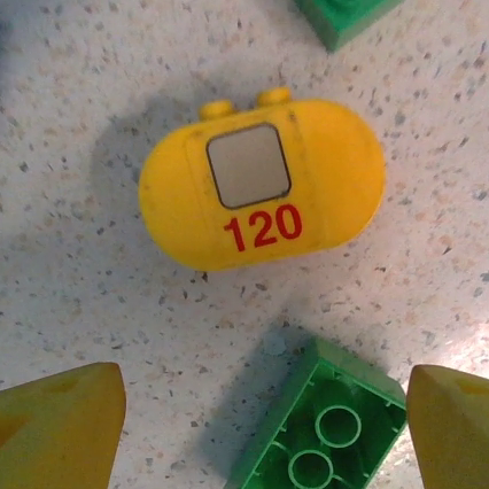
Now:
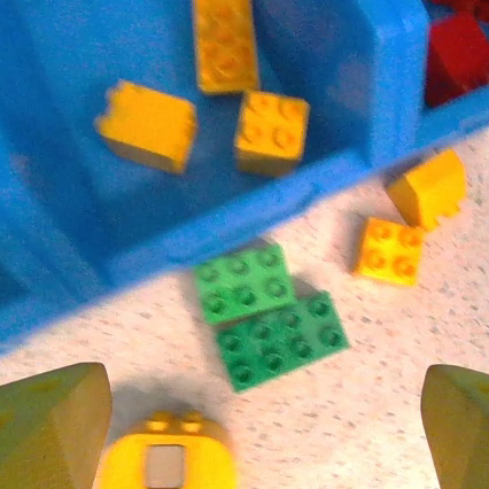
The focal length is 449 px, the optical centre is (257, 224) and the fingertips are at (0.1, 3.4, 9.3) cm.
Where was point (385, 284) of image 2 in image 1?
out of view
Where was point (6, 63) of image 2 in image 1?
out of view
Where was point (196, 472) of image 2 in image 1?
[306, 161]
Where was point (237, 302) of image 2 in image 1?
out of view
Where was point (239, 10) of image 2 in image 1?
out of view
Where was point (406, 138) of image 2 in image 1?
out of view
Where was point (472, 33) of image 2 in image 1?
out of view
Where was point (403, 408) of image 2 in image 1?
out of view
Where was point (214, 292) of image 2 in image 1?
out of view
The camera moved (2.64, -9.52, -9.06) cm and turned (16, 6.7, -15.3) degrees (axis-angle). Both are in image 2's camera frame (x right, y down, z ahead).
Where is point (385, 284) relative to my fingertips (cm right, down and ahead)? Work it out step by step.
Same point in image 1: out of view, so can't triangulate
Depth ≈ 25.6 cm
Right of the camera = (x - centre x) · depth / focal length = (385 - 257) · 25.6 / 449 = 7.3 cm
Down from the camera = (y - centre y) · depth / focal length = (284 - 224) · 25.6 / 449 = 3.4 cm
Offset = (right, down, depth) - fingertips = (7.3, 3.4, 25.6) - (0.1, 3.4, 9.3) = (7.2, 0.0, 16.3) cm
Between the fingers? no
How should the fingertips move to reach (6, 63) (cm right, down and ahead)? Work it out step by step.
Same point in image 1: out of view, so can't triangulate
Depth ≈ 18.8 cm
Right of the camera ≈ -10.7 cm
Down from the camera ≈ -6.8 cm
Offset = (right, down, depth) - fingertips = (-10.7, -6.8, 18.8) - (0.1, 3.4, 9.3) = (-10.8, -10.2, 9.5) cm
Between the fingers? no
